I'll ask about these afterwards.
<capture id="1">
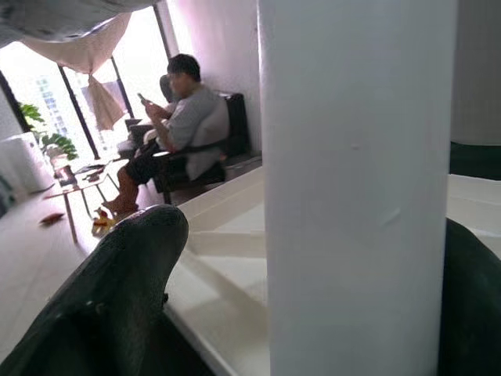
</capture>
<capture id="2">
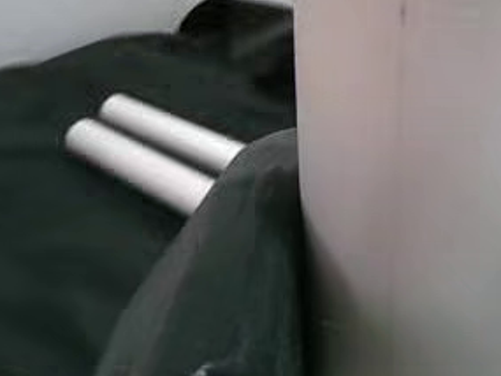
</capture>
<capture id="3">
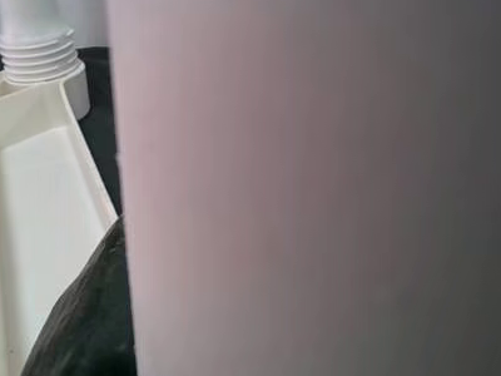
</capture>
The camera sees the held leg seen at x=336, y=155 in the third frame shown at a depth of 6 cm.
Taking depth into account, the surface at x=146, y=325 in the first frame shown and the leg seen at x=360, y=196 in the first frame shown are 5 cm apart.
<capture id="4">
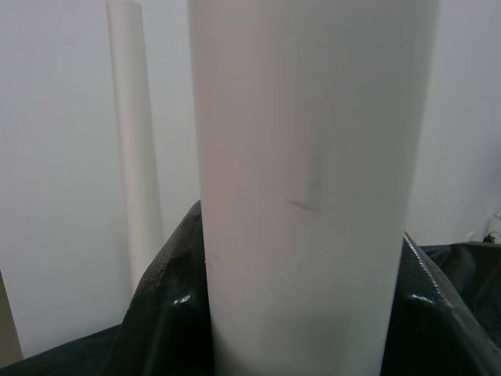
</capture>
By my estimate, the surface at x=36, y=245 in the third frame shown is 25 cm from the camera.
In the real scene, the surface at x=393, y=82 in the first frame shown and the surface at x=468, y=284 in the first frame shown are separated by 4 cm, point to point.
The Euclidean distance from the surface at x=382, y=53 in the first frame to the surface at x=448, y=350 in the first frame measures 6 cm.
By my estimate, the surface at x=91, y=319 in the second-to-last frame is 7 cm from the camera.
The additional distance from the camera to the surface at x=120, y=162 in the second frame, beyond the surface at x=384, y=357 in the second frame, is 52 cm.
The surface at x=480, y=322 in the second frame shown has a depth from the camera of 7 cm.
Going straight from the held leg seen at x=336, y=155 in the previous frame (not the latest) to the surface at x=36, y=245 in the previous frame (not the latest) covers 23 cm.
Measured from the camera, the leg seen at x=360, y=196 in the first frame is 6 cm away.
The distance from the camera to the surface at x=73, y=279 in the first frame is 7 cm.
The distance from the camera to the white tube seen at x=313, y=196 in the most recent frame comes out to 6 cm.
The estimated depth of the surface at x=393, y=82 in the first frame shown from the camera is 5 cm.
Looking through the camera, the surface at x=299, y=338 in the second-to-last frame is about 7 cm away.
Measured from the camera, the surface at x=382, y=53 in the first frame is 5 cm away.
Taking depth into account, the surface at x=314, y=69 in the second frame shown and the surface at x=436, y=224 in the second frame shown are 2 cm apart.
